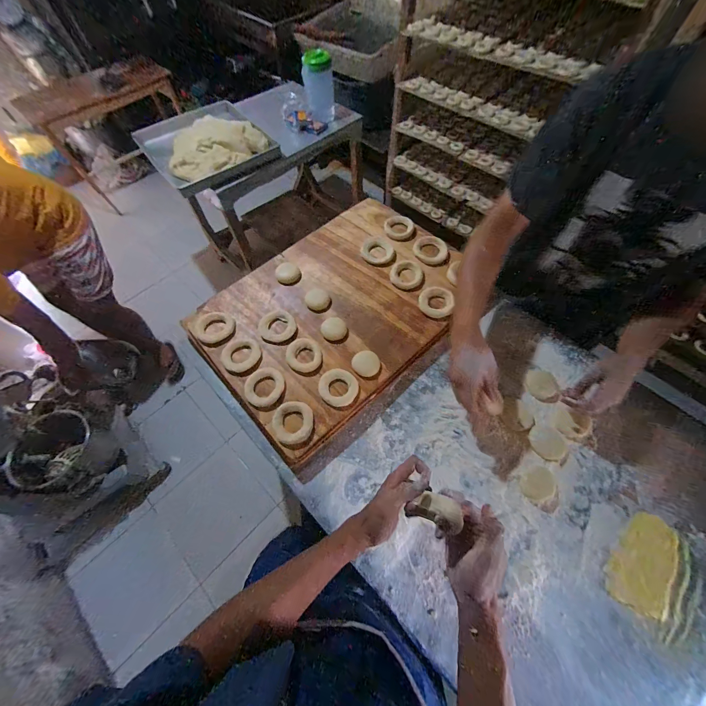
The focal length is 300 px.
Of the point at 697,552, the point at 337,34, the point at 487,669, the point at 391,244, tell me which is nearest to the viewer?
the point at 487,669

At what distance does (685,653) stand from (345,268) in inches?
32.93

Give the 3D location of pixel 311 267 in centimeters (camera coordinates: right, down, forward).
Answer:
(-9.9, -20.7, 72.8)

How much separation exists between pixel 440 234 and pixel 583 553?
1.739 m

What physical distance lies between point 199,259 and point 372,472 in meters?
2.013

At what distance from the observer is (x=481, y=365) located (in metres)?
0.491

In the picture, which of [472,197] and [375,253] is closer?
[375,253]

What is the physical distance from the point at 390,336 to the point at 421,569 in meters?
0.408

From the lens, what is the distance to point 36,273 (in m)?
1.079

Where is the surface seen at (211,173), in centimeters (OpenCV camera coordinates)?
(-58.4, -74.3, 124.6)

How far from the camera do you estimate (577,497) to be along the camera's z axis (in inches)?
20.31

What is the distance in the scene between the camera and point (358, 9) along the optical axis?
1.961 meters

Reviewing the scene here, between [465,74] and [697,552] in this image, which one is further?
[465,74]

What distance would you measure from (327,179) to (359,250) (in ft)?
5.546

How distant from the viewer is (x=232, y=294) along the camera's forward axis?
27.59 inches

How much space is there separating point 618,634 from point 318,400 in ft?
1.836

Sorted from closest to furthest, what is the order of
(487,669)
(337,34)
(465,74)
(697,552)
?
(487,669), (697,552), (465,74), (337,34)

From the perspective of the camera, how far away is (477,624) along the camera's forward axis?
0.332 meters

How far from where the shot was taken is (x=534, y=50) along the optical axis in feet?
3.986

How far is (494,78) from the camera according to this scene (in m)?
1.340

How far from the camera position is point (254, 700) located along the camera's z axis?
0.993ft

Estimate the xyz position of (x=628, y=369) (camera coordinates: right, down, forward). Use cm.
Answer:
(50.9, 3.1, 55.7)

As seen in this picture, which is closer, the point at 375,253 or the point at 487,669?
the point at 487,669
